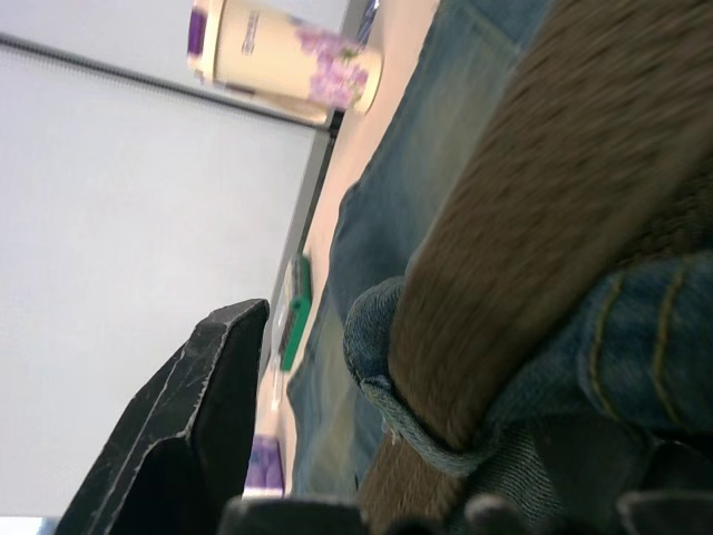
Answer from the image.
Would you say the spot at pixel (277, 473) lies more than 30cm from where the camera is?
Yep.
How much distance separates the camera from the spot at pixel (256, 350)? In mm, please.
88mm.
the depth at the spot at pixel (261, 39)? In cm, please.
38.0cm.
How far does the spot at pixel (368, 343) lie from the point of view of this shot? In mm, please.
82mm.
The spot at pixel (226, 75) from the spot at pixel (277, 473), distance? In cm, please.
46.7cm.
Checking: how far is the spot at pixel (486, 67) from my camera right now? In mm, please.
231mm.
